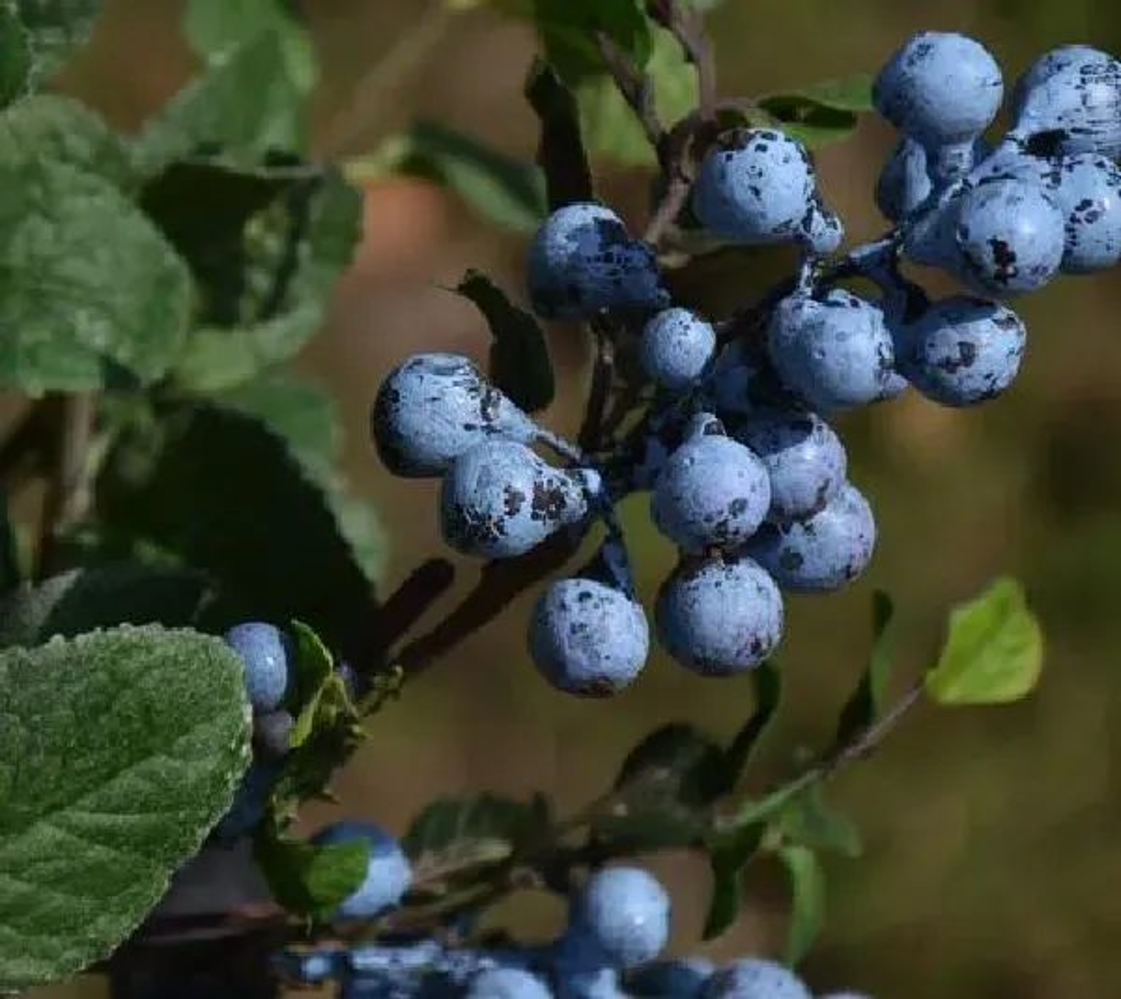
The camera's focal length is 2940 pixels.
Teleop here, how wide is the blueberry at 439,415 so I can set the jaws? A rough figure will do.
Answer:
Approx. 10 mm.
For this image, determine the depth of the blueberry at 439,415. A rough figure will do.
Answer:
Approx. 252 mm.
